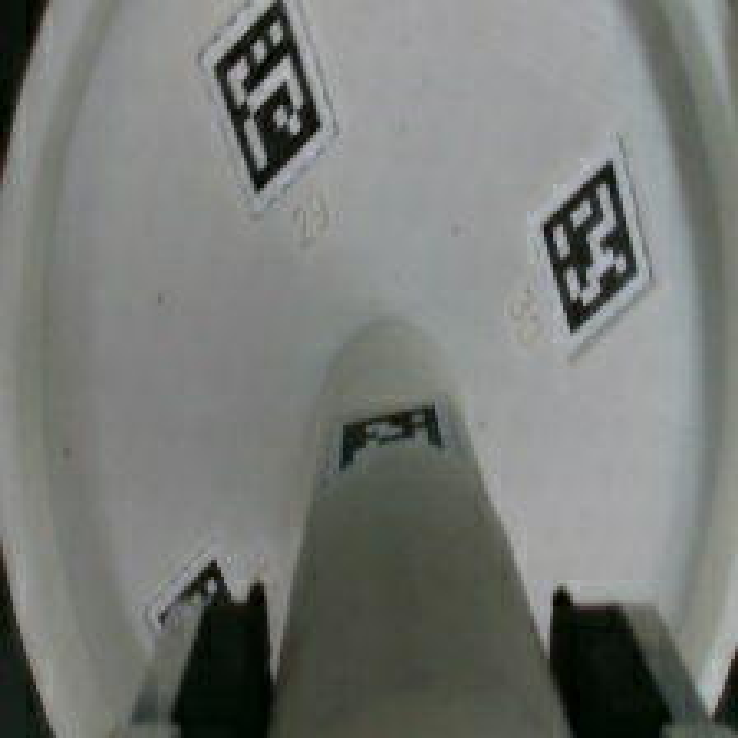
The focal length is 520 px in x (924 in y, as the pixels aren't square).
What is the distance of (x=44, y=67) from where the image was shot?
0.117 metres

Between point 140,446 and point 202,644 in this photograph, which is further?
point 140,446

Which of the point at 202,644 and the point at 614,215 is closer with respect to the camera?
the point at 202,644

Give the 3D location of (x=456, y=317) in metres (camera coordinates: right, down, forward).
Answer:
(0.023, -0.007, 0.144)

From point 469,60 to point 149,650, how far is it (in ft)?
0.430

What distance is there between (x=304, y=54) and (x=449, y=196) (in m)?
0.043

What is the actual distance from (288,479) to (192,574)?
0.033 metres

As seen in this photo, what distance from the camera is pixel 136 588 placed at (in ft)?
0.497

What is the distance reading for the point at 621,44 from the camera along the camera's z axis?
0.134 metres

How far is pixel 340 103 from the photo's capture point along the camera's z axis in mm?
134

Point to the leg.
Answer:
[413,528]

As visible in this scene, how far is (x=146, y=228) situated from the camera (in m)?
0.137

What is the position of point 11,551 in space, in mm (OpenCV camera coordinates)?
(-93, 27, 133)

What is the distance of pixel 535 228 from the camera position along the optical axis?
5.56 inches

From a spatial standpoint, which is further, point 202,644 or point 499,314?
point 499,314

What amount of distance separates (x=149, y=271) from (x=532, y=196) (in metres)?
0.102

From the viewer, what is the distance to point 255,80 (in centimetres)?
13.2

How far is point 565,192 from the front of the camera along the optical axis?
0.140m
